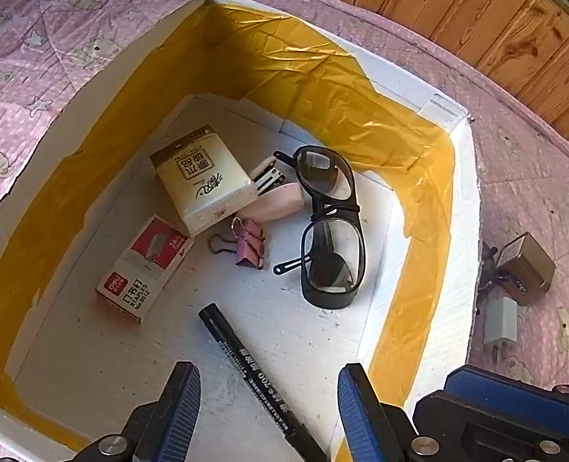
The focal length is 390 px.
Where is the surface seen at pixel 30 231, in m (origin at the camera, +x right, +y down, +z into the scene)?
(-0.134, -0.003, 0.171)

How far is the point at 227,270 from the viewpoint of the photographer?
10.82 inches

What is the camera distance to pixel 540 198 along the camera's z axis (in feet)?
1.518

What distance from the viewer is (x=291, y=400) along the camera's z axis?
244 millimetres

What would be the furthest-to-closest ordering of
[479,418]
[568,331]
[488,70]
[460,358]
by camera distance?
[488,70] > [568,331] > [460,358] > [479,418]

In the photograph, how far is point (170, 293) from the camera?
0.254 m

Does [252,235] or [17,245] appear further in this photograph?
[252,235]

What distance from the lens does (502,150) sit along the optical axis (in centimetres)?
48.1

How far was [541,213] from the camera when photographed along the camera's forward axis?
0.445 m

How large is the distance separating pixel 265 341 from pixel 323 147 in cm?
18.7

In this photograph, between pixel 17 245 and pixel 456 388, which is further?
pixel 17 245

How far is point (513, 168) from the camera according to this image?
0.470 meters

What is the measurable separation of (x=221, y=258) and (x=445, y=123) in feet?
0.672

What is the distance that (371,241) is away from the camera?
1.069 ft

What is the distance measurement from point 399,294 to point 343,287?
0.045 m

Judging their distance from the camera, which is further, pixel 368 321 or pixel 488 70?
pixel 488 70

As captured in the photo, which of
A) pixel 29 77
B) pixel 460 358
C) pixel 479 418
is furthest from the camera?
pixel 29 77

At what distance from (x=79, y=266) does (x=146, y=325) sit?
0.065 meters

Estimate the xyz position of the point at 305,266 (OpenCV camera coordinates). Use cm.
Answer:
(1.5, 2.6, 27.8)

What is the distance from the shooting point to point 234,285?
0.271 m

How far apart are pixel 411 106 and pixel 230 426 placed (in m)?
0.269

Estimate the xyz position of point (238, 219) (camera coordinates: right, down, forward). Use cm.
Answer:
(-3.4, -0.9, 28.4)

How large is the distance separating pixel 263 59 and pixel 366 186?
0.149 m
